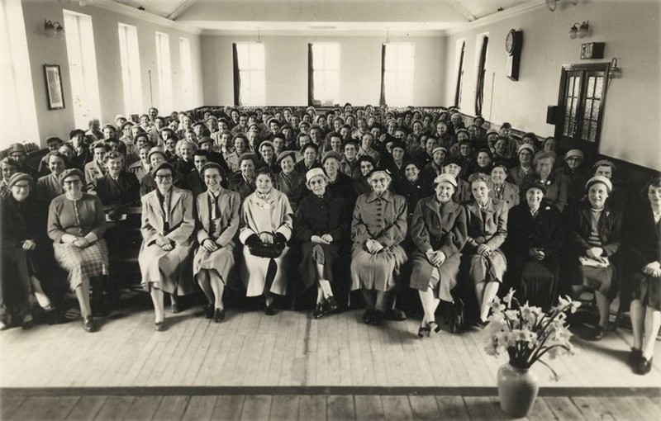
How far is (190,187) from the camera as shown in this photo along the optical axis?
5.66 m

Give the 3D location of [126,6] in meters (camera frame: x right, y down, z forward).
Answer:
(-4.04, -4.04, 10.44)

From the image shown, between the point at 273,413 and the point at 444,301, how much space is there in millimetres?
1945

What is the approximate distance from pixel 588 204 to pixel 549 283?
80 centimetres

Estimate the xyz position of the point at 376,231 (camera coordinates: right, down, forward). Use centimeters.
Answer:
(40, 18, 464)

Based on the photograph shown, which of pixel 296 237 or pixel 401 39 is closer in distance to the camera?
pixel 296 237

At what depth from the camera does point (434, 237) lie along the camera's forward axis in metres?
4.51

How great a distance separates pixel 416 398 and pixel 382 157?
14.0ft

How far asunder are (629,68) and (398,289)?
436 centimetres

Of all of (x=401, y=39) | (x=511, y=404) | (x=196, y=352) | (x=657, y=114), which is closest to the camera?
(x=511, y=404)

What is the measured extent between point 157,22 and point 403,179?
9414mm

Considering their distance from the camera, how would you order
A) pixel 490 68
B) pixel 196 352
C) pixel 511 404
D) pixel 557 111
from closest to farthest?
1. pixel 511 404
2. pixel 196 352
3. pixel 557 111
4. pixel 490 68

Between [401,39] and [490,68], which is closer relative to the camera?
[490,68]

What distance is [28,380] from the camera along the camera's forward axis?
3549 millimetres

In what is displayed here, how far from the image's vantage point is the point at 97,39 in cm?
955

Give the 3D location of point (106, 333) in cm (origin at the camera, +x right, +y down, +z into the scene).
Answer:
(-180, 99, 425)

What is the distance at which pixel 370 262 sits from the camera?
14.3ft

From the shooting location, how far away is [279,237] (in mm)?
4633

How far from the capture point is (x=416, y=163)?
6141 mm

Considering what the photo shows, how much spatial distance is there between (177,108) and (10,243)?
1099 cm

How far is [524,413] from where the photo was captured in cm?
317

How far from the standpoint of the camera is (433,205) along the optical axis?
4.51 m

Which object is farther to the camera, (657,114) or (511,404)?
(657,114)
